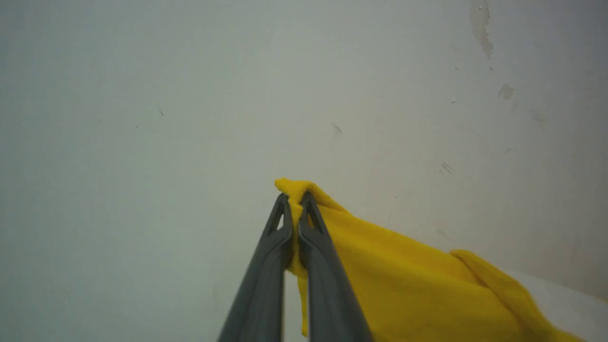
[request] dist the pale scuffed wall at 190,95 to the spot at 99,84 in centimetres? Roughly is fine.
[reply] 13
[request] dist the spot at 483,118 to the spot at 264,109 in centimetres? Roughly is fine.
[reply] 23
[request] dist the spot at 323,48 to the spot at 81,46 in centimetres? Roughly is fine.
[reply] 31
